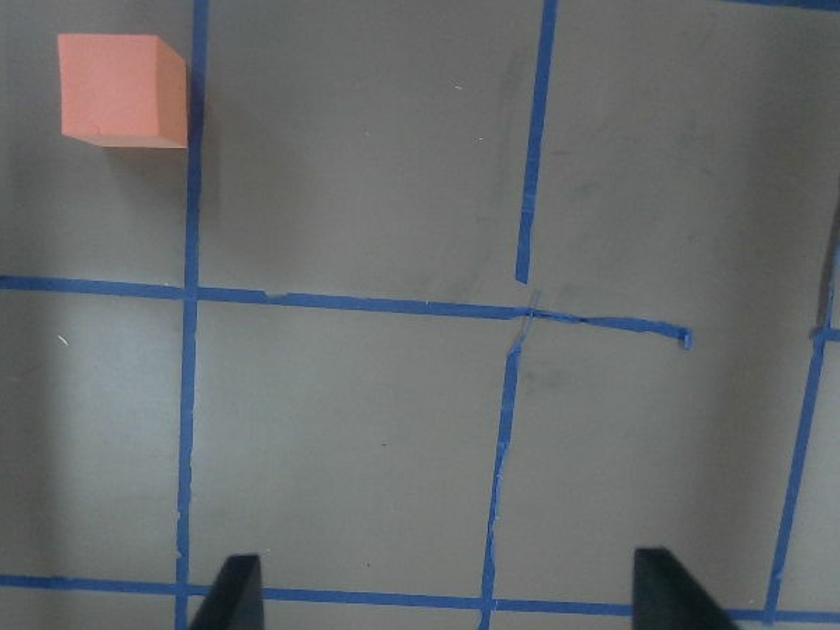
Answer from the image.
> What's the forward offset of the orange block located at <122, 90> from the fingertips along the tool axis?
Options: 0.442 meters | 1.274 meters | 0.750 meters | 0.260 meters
0.260 meters
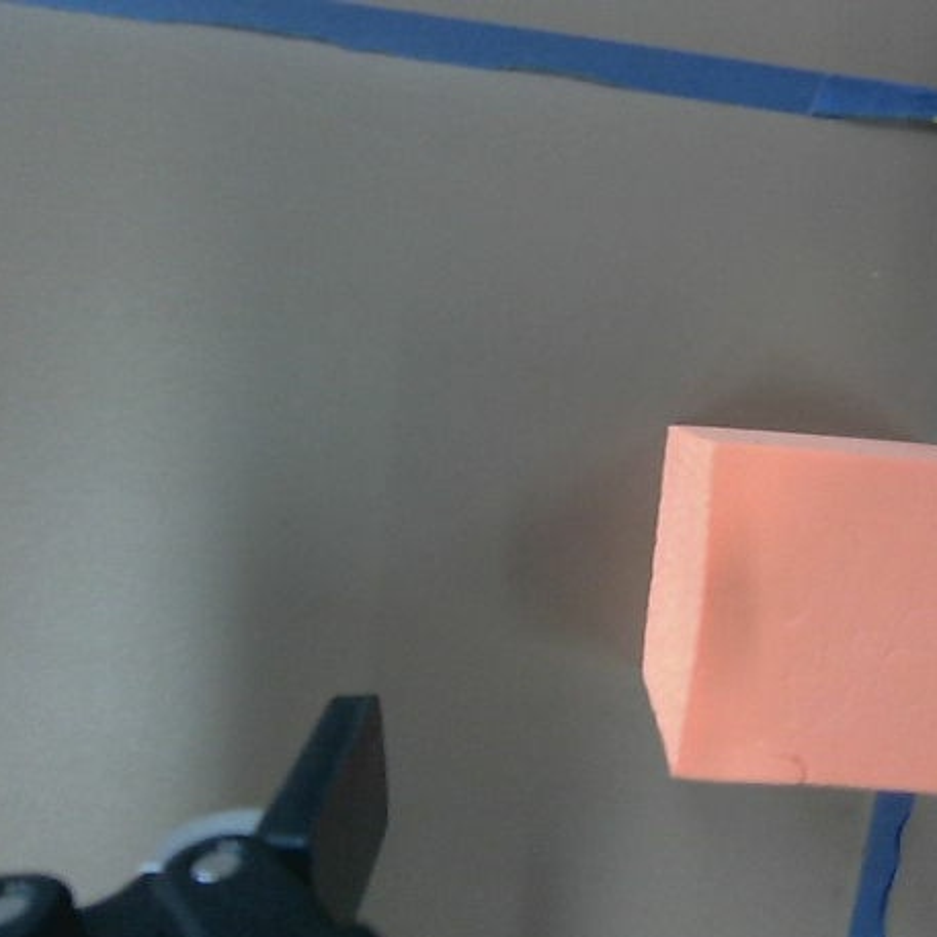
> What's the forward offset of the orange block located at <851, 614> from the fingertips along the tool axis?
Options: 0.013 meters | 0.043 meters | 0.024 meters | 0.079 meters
0.013 meters
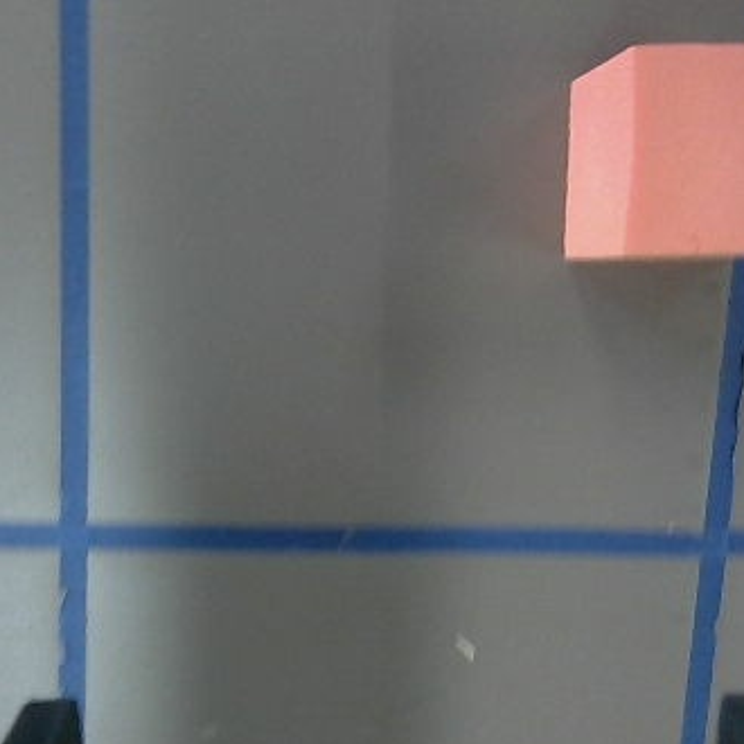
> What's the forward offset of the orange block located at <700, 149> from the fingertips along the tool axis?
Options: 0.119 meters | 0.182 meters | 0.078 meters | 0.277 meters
0.182 meters
